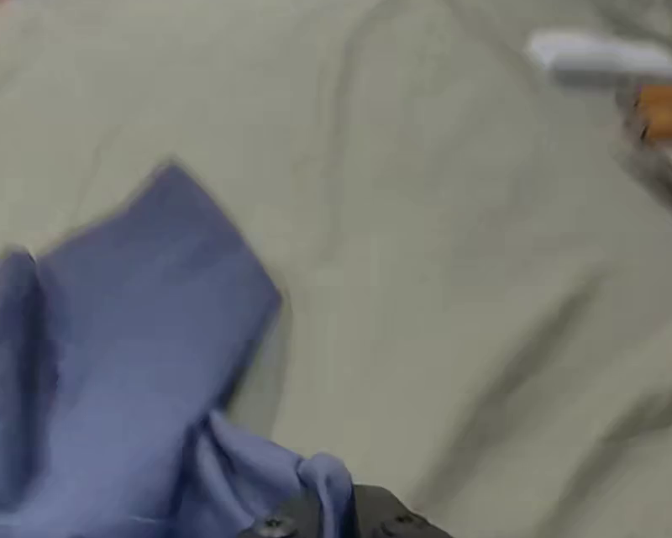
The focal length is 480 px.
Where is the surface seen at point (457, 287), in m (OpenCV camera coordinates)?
(0.054, 0.008, 0.207)

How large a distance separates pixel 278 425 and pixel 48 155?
10.90 inches

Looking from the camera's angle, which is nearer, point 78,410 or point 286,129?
point 78,410

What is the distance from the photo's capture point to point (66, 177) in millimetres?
288

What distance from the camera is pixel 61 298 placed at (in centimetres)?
20.9

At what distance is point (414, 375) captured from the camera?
18.2 cm

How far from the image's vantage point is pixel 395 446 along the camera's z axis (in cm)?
16.5

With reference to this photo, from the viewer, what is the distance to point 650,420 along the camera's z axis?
6.28 inches

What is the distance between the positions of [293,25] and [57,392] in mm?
367

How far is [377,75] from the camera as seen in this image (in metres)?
0.33

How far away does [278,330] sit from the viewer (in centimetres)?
20.1

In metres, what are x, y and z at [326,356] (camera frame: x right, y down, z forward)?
(-0.004, 0.035, 0.192)

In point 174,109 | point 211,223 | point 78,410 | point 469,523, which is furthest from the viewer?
point 174,109

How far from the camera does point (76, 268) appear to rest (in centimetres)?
22.0

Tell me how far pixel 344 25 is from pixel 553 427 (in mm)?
369

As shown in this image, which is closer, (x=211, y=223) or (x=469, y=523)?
(x=469, y=523)

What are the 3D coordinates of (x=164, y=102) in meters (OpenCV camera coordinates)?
(-0.130, -0.127, 0.335)

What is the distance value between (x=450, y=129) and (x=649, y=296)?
0.499 feet

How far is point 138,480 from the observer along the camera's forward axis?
0.14 meters

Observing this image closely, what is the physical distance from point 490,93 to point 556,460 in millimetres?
245

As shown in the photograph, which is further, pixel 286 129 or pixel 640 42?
pixel 640 42

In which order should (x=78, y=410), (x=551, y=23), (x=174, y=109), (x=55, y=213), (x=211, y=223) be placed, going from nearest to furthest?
1. (x=78, y=410)
2. (x=211, y=223)
3. (x=55, y=213)
4. (x=174, y=109)
5. (x=551, y=23)

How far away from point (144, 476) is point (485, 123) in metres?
0.27
